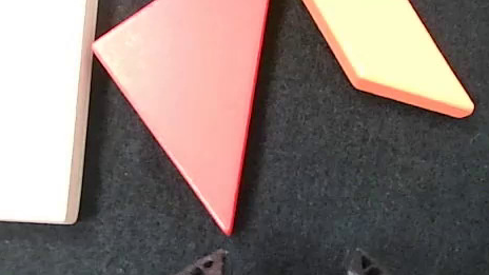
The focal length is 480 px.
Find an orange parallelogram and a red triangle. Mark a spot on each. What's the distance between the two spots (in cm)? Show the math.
Orange parallelogram: pixel (377, 33), depth ≈ 14.6 cm
Red triangle: pixel (198, 79), depth ≈ 14.2 cm
Difference across the image ≈ 5.6 cm
Depth difference = 14.6 - 14.2 = 0.4 cm
Straight-line distance = sqrt(difference across the image^2 + depth difference^2) = sqrt(5.6^2 + 0.4^2) = 5.6 cm
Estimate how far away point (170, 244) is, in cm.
14.4
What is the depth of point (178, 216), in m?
0.145
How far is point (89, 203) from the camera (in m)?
0.145
